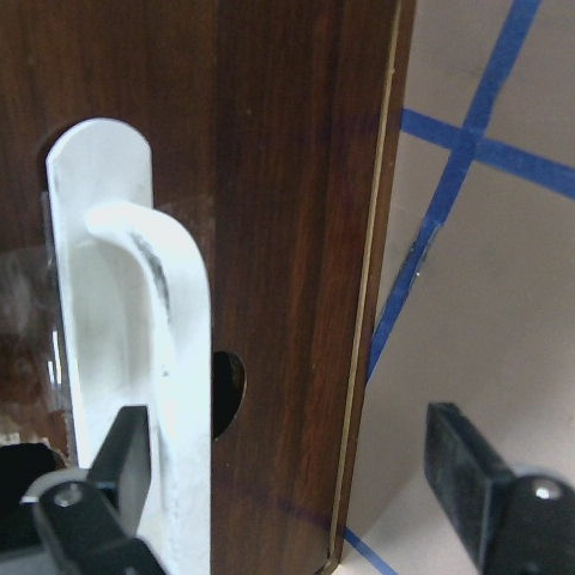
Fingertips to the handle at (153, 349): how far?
0.048 metres
